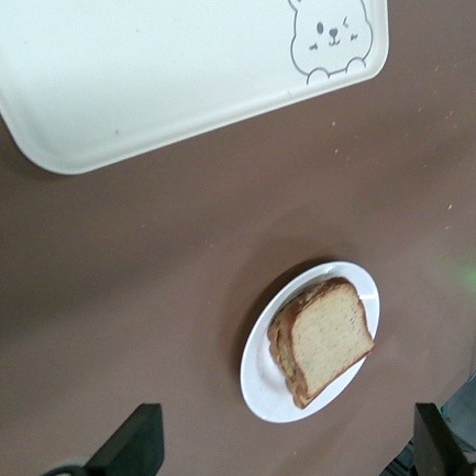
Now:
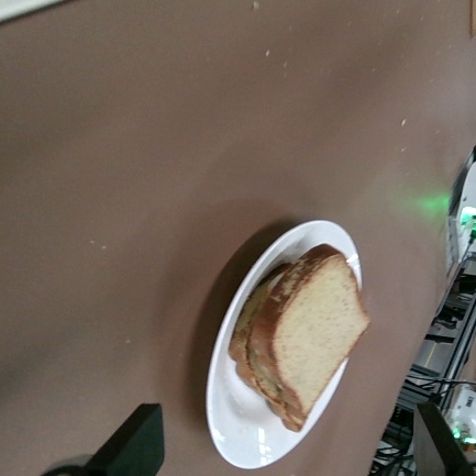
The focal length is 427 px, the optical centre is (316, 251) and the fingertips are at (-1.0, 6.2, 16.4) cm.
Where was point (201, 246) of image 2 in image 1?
[264, 259]
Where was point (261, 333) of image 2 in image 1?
[286, 321]
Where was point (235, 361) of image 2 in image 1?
[269, 341]
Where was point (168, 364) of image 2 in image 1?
[228, 326]
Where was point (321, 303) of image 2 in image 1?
[332, 315]
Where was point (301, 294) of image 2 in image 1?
[317, 302]
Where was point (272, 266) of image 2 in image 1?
[308, 284]
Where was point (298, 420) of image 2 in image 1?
[303, 399]
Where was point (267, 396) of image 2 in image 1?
[286, 374]
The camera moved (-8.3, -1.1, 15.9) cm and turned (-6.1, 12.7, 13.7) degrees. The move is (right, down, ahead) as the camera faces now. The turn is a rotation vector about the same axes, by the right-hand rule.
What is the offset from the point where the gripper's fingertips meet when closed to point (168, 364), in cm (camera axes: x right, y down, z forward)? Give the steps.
In image 1: (228, 326)
Lens distortion: small
Corrected for the turn = (228, 326) rotated by (6.1, -12.7, -13.7) degrees = (143, 315)
Shift in y = 315 - 364 = -49 px
Pixels from centre = 315 - 251 = 64 px
Depth = (focal length × move down - pixels from centre × move ahead) / shift = (427 × (-1.1) - 64 × 15.9) / (-49) = (-469.7 - 1017.6) / (-49) = -1487.3 / (-49) = 30.4 cm
Right of the camera = (x - centre x) × depth / focal length = (168 - 316) × 30.4 / 427 = -10.5 cm
Down from the camera = (y - centre y) × depth / focal length = (364 - 251) × 30.4 / 427 = 8.0 cm
Offset = (right, down, depth) - fingertips = (-10.5, 8.0, 30.4) - (-1.0, 6.2, 16.4) = (-9.5, 1.8, 14.0) cm
Is that point where the fingertips would close? no
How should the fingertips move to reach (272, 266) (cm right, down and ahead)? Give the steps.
In image 1: (308, 284)
Lens distortion: small
Corrected for the turn = (308, 284) rotated by (6.1, -12.7, -13.7) degrees = (215, 251)
Shift in x = 215 - 272 = -57 px
Pixels from centre = 215 - 316 = -101 px
Depth = (focal length × move right - pixels from centre × move ahead) / shift = (427 × (-8.3) - (-101) × 15.9) / (-57) = (-3544.1 - (-1605.9)) / (-57) = -1938.2 / (-57) = 34.0 cm
Right of the camera = (x - centre x) × depth / focal length = (272 - 316) × 34.0 / 427 = -3.5 cm
Down from the camera = (y - centre y) × depth / focal length = (266 - 251) × 34.0 / 427 = 1.2 cm
Offset = (right, down, depth) - fingertips = (-3.5, 1.2, 34.0) - (-1.0, 6.2, 16.4) = (-2.5, -5.0, 17.6) cm
Is that point where the fingertips would close? no
